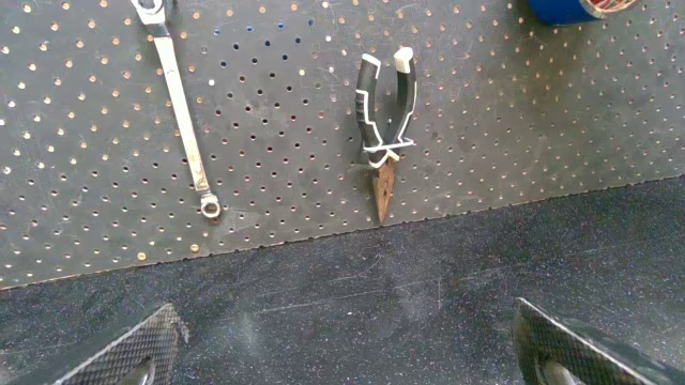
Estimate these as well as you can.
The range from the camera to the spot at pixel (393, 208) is 38 centimetres.
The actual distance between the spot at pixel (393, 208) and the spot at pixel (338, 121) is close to 11 centimetres.
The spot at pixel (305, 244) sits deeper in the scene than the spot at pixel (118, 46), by 10 centimetres.
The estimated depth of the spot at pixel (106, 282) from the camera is 33 centimetres.
